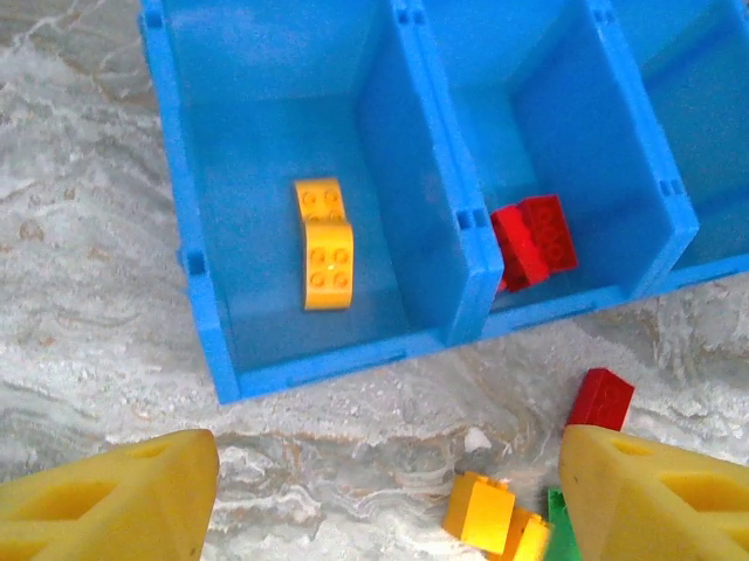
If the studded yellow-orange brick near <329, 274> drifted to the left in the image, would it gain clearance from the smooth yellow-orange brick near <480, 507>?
yes

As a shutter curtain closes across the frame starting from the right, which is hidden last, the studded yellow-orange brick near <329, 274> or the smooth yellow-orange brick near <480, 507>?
the studded yellow-orange brick

